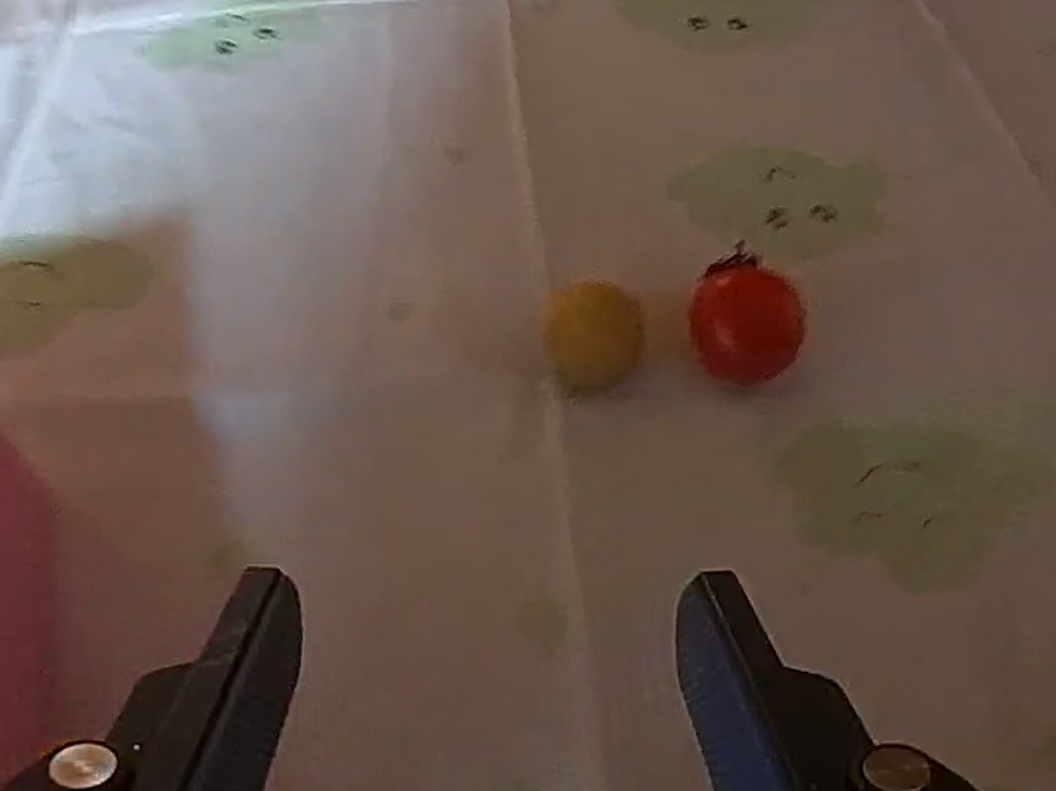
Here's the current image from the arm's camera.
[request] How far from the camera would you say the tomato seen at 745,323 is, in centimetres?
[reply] It's roughly 20.3 cm from the lens.
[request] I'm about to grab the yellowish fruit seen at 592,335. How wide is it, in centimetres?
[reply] My estimate is 2.3 cm.
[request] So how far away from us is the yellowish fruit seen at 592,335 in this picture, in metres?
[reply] That's 0.204 m.
